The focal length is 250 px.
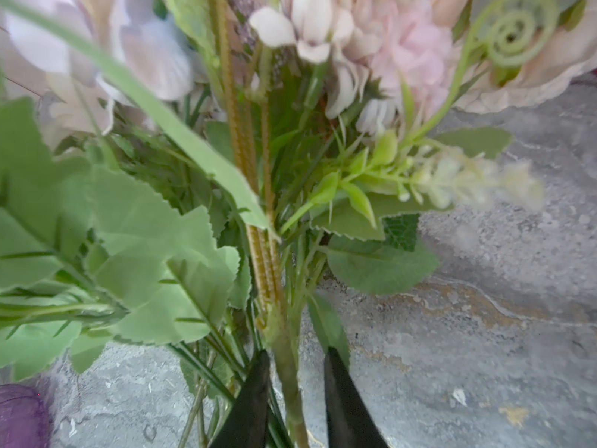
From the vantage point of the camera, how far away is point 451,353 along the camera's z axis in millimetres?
126

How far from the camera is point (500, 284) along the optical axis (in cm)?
12.3

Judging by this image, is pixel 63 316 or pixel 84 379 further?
pixel 84 379

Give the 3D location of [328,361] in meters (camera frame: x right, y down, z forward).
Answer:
(0.010, 0.044, 0.086)

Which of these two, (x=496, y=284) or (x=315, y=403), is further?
(x=496, y=284)

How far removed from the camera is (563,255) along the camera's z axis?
0.377ft

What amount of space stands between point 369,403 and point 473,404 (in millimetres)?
49

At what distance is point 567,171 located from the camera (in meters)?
0.119

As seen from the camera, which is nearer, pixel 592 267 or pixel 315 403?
pixel 315 403

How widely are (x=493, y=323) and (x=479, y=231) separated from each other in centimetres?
4.2

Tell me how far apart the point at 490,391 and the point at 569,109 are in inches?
5.25

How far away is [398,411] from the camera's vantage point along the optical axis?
0.132m

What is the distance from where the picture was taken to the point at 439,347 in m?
0.129

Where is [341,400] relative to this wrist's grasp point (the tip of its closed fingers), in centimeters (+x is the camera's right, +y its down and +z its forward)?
(0.6, -0.6, -2.8)

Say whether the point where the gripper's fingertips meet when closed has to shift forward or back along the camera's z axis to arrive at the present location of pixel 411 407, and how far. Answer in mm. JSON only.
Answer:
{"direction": "forward", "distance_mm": 35}

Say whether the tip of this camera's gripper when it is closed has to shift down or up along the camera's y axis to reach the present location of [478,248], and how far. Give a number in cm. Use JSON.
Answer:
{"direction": "up", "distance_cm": 3.8}

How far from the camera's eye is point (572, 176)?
0.118m

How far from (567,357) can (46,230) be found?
20.4 cm

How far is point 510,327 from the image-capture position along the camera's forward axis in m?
0.118

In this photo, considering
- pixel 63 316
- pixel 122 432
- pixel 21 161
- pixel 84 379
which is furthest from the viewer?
pixel 84 379

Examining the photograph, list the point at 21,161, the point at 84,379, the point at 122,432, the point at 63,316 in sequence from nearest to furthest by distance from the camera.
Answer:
the point at 21,161, the point at 63,316, the point at 122,432, the point at 84,379

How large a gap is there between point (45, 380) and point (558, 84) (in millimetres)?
474

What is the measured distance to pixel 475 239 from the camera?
130mm

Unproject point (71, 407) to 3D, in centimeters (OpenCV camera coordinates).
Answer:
(-22.0, 16.6, 24.4)

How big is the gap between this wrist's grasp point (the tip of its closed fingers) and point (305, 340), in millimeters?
66

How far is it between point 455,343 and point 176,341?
13.0 cm

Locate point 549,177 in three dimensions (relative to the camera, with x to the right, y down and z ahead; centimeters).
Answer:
(12.2, -2.1, 12.2)
